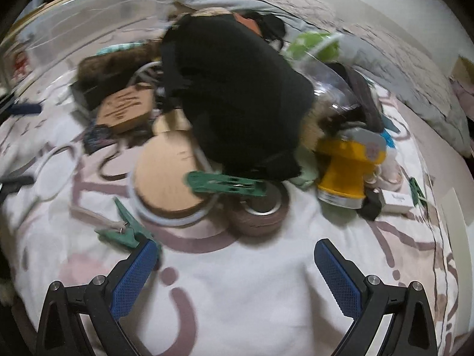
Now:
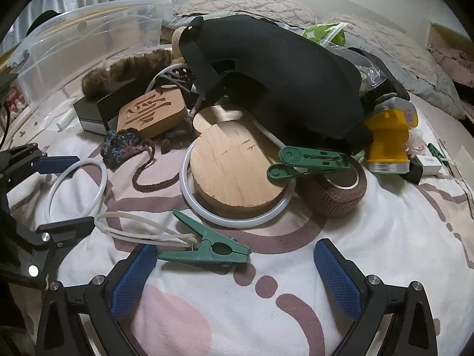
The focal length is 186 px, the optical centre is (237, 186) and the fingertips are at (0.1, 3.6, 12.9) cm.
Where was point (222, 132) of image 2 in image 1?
[167, 140]
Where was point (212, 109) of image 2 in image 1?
[174, 113]
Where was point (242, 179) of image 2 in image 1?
[168, 185]
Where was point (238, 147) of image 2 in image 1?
[174, 156]
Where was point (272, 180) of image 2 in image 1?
[194, 191]
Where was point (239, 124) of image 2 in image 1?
[184, 135]
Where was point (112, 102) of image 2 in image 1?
[98, 92]
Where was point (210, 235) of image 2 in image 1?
[135, 225]
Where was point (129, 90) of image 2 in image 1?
[114, 82]
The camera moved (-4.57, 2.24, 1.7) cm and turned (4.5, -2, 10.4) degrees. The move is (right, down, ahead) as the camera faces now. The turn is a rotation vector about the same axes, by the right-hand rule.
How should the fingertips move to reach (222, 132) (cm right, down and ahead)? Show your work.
In image 1: (167, 140)
Lens distortion: too large to triangulate
Depth by eye ~ 12.4 cm
Right of the camera ~ -1.0 cm
Down from the camera ~ -3.8 cm
Offset = (right, down, depth) - fingertips = (-1.0, -3.8, 12.4) - (0.1, 3.6, 12.9) = (-1.1, -7.4, -0.5) cm
Between the fingers? no
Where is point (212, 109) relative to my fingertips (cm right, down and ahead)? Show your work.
In image 1: (174, 113)
Lens distortion: too large to triangulate
Depth by eye ~ 16.3 cm
Right of the camera ~ -2.4 cm
Down from the camera ~ -7.3 cm
Offset = (right, down, depth) - fingertips = (-2.4, -7.3, 16.3) - (0.1, 3.6, 12.9) = (-2.5, -10.9, 3.4) cm
Between the fingers? no
